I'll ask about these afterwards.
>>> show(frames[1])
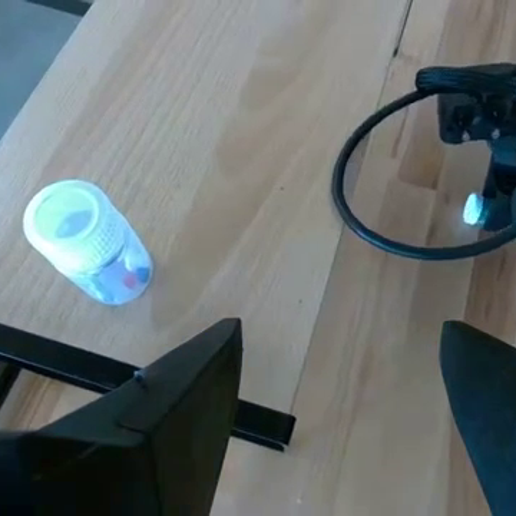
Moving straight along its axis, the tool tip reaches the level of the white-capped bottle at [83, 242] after 5.9 centimetres.
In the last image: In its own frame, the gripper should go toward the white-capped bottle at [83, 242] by 9.0 centimetres left and 0.6 centimetres up.
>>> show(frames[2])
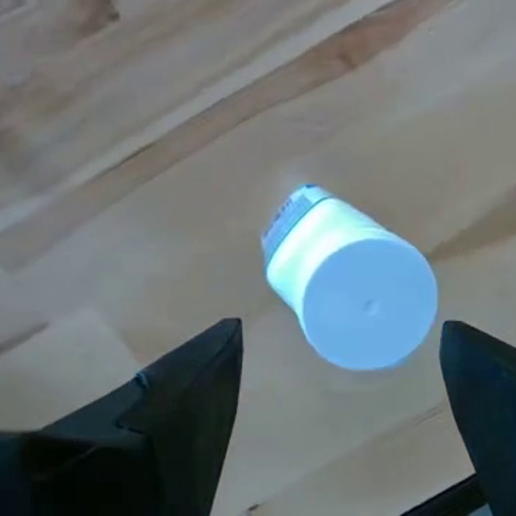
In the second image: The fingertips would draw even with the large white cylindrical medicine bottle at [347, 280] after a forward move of 1.9 centimetres.
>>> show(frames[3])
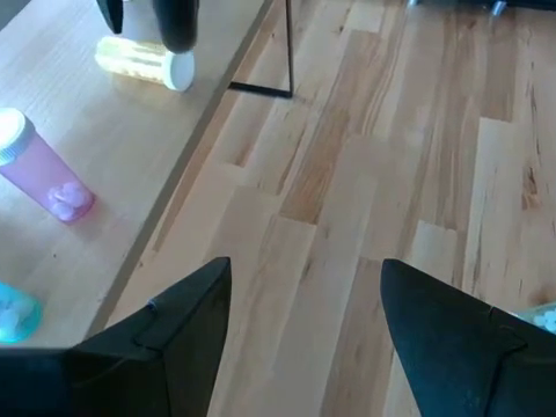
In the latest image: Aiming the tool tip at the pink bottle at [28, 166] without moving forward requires 12.1 centimetres left and 1.8 centimetres up.
